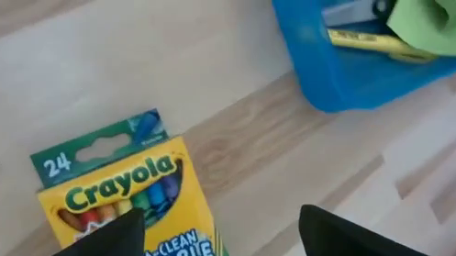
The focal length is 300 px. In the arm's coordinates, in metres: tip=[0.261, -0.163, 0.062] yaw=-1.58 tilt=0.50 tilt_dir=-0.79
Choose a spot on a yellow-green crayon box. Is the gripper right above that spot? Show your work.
Yellow-green crayon box: at (163, 246)
Where the gripper would land: (184, 206)
Gap right in the image: about -0.011 m
Gap up in the image: about -0.020 m
Image right, in the arm's axes = (cos(yaw), sin(yaw)) = (cos(-1.58), sin(-1.58)) = (-0.009, -1.000)
Image up, in the arm's axes = (-sin(yaw), cos(yaw)) = (1.000, -0.009)
Move = gap right * image right + gap up * image up = -0.011 * (-0.009, -1.000) + (-0.020) * (1.000, -0.009) = (-0.020, 0.011) m
Target = tip + move = (0.261, -0.163) + (-0.020, 0.011) = (0.241, -0.152) m
Distance to move = sqrt((-0.020)^2 + 0.011^2) = 0.023 m
Lined up (within 0.02 m)? 0.023 >= 0.02, so no
